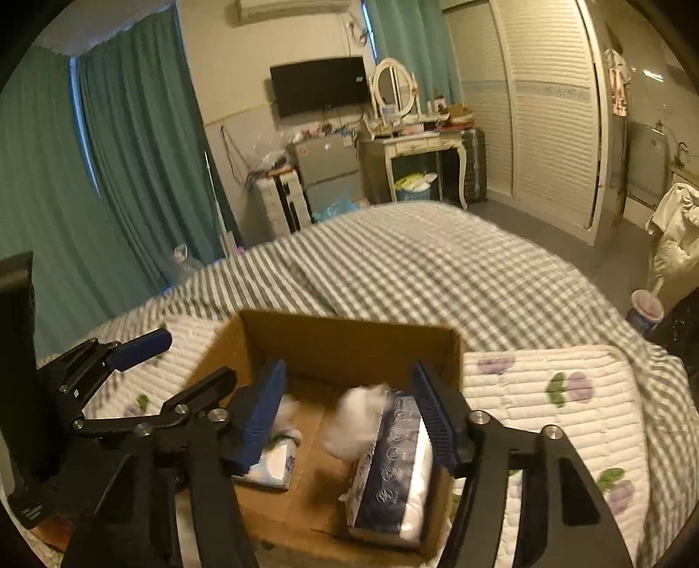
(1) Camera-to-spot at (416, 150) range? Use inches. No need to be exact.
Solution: 69
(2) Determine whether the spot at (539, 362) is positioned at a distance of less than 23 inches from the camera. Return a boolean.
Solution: True
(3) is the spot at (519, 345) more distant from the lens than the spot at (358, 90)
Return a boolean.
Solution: False
